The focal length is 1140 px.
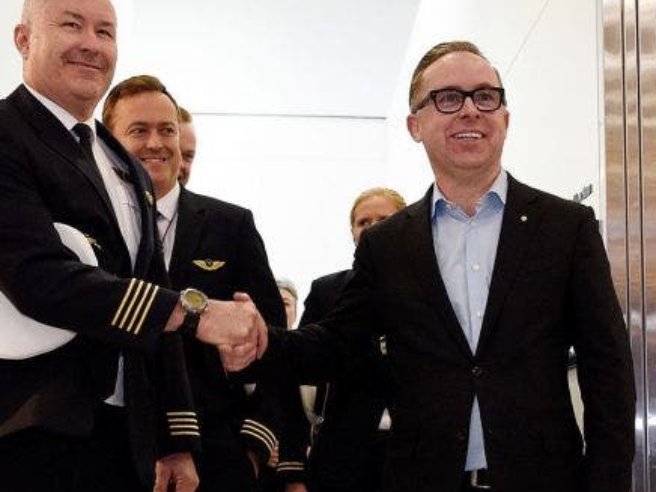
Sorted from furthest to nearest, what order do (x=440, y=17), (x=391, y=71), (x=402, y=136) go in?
1. (x=391, y=71)
2. (x=402, y=136)
3. (x=440, y=17)

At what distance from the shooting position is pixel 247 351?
2.13 m

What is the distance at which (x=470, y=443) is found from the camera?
202 centimetres

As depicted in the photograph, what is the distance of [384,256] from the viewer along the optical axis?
222 cm

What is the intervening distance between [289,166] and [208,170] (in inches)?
26.7

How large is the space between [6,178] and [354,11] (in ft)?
23.7

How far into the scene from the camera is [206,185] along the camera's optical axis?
9302mm

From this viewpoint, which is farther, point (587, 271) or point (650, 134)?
point (650, 134)

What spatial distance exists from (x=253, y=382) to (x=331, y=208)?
23.0 ft

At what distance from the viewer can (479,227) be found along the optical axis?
218cm

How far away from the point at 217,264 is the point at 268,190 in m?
6.89

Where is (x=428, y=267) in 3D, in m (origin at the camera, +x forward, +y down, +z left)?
(2.12, 0.04, -0.18)

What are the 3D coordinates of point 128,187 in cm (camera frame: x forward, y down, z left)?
(202, -10, 35)

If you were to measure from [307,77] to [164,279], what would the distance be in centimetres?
734

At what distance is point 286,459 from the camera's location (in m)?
2.86

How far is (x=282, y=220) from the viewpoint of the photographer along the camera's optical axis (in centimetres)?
937

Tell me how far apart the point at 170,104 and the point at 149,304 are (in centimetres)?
106

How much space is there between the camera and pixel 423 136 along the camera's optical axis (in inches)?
89.7

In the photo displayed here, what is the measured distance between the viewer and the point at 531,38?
135 inches

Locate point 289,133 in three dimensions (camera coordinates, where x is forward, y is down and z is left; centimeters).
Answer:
(951, -94, 32)

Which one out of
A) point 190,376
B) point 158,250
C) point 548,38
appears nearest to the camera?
point 158,250

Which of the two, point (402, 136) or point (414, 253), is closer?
point (414, 253)

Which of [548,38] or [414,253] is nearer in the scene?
[414,253]
